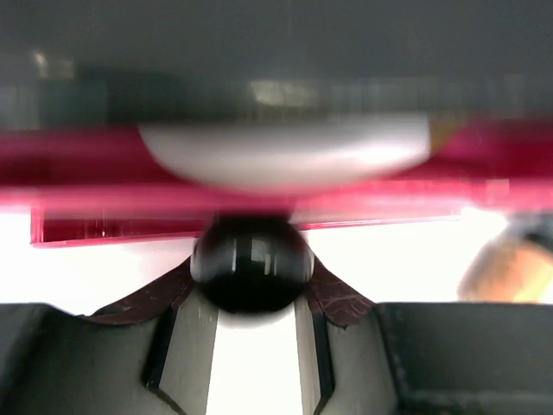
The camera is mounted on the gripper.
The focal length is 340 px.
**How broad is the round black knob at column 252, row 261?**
About 3.6 centimeters.

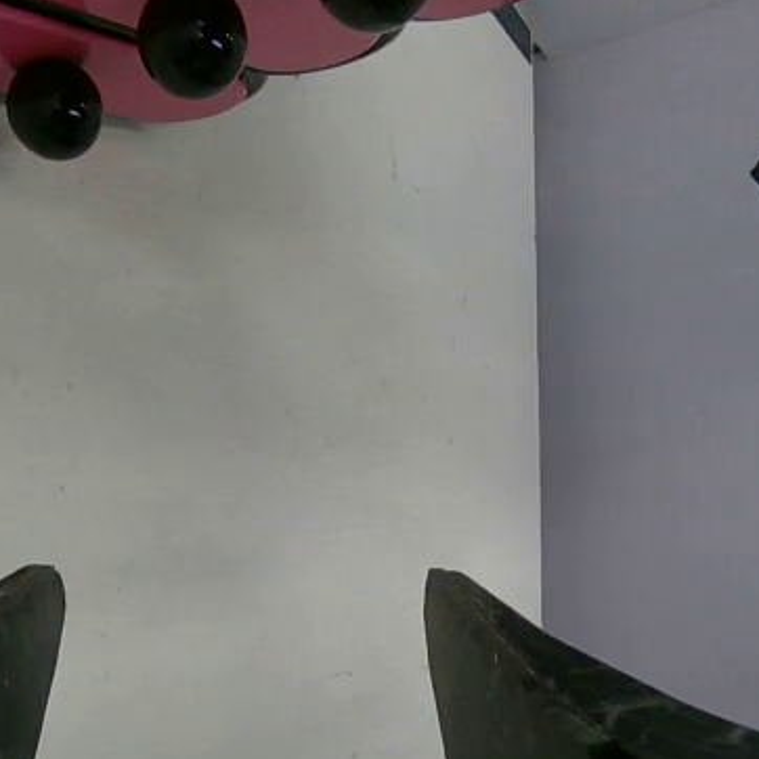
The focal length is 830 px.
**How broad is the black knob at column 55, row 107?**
About 2.9 centimeters.

